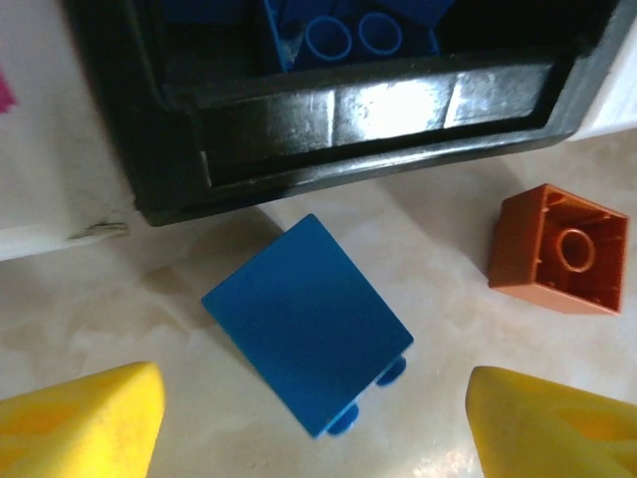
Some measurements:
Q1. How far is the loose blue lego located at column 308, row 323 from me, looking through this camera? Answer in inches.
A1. approximately 3.3in

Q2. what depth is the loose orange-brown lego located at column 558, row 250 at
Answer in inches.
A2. approximately 4.5in

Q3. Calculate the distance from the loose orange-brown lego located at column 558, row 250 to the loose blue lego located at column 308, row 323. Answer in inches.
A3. approximately 3.2in

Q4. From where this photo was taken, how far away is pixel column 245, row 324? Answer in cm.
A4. approximately 8.2cm

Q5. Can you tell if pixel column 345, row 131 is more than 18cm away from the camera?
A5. no

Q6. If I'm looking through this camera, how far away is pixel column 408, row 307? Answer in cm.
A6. approximately 12.4cm

